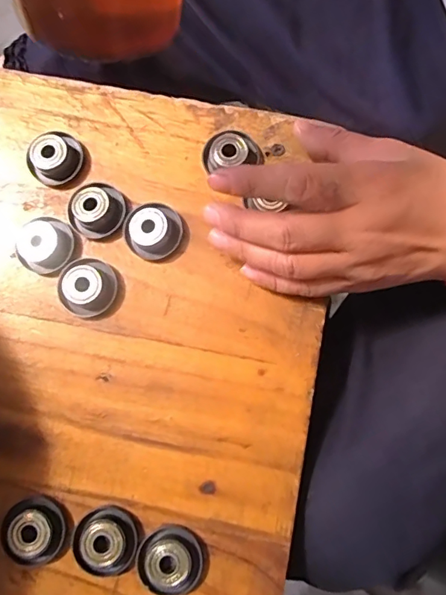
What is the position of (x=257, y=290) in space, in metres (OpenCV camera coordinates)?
(0.020, -0.004, 0.270)

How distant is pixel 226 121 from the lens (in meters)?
0.28

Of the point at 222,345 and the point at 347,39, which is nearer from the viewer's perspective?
the point at 222,345

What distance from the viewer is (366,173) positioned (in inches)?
8.51

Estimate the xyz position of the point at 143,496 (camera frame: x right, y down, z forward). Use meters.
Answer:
(-0.042, 0.105, 0.260)

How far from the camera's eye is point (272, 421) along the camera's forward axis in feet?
0.86

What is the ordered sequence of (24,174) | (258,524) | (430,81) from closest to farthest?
1. (258,524)
2. (24,174)
3. (430,81)

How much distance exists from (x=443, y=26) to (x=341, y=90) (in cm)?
10.1

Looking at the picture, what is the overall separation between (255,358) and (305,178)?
10.6cm

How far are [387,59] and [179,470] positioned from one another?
39.5 centimetres

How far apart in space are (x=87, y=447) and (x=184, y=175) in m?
0.16

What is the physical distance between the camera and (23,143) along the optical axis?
293mm

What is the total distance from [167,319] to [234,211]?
76 mm

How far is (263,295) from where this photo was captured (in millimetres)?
270

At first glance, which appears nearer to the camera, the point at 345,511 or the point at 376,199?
the point at 376,199

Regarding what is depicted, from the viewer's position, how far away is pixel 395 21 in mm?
421

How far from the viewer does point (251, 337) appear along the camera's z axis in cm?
26.9

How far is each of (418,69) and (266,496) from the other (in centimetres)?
38.0

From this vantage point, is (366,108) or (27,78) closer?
(27,78)

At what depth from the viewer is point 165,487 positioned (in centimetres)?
26.0

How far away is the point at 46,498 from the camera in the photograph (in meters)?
0.26

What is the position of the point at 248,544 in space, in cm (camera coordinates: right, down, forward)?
(1.4, 12.8, 25.5)

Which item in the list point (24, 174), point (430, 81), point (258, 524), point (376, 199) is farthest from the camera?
point (430, 81)
